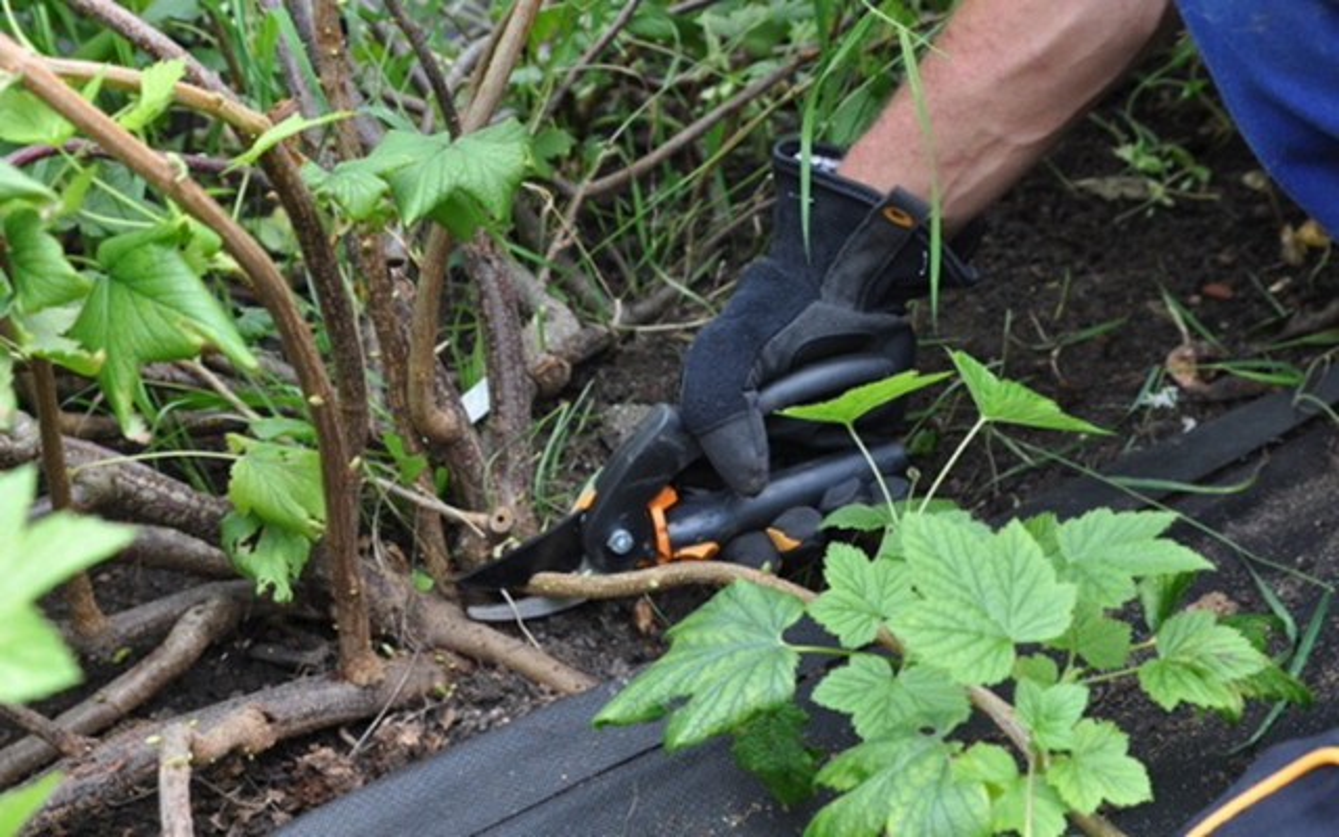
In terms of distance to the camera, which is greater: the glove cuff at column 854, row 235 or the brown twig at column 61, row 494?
The glove cuff.

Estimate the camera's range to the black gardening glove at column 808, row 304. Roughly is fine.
108 centimeters.

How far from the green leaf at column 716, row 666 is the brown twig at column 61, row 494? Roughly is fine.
27 centimeters.

